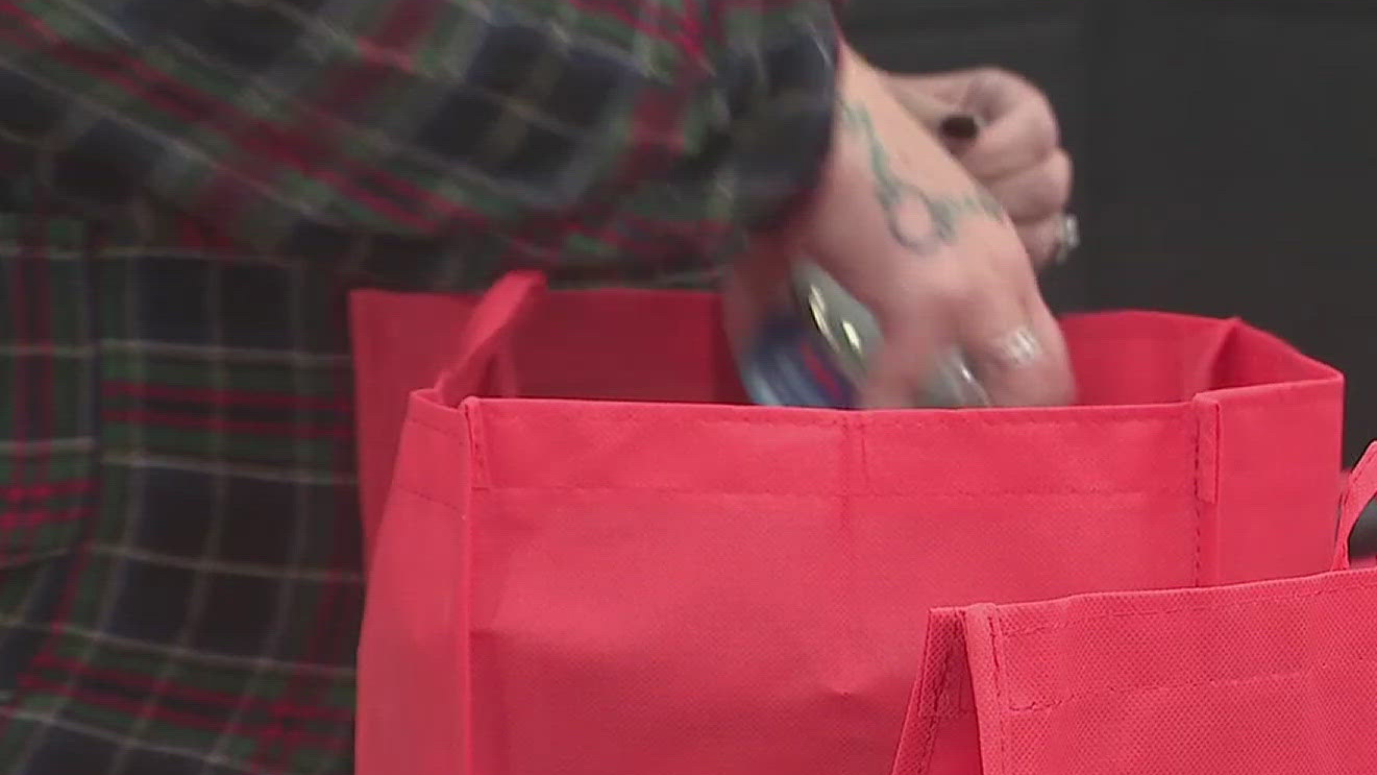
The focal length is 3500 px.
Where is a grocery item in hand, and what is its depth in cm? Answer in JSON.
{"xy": [831, 353], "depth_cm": 139.5}
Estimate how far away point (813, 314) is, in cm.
139.8
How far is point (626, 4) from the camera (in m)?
1.322
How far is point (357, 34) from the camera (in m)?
1.268
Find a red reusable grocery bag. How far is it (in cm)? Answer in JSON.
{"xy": [763, 581], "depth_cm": 127.0}
